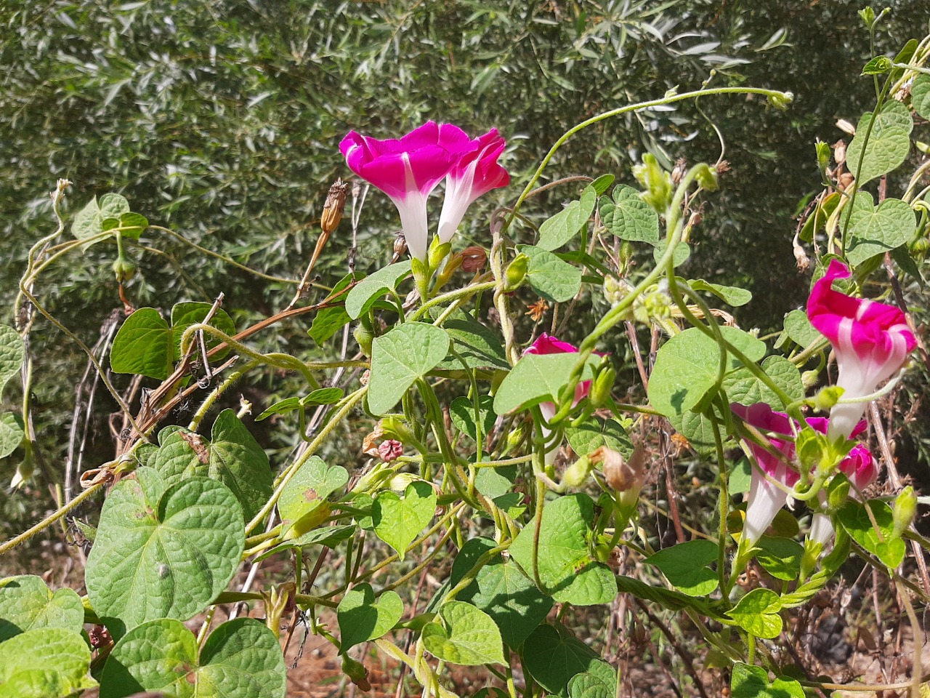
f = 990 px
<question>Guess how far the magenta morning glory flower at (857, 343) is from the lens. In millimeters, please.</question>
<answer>I'd estimate 300 millimeters.</answer>
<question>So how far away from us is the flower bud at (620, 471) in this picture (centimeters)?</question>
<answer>28.5 centimeters.</answer>
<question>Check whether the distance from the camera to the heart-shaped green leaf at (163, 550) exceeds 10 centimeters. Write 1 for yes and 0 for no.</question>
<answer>1</answer>
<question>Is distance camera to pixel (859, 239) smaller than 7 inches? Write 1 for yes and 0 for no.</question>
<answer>0</answer>
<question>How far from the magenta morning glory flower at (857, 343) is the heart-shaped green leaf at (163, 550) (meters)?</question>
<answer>roughly 0.218 meters</answer>
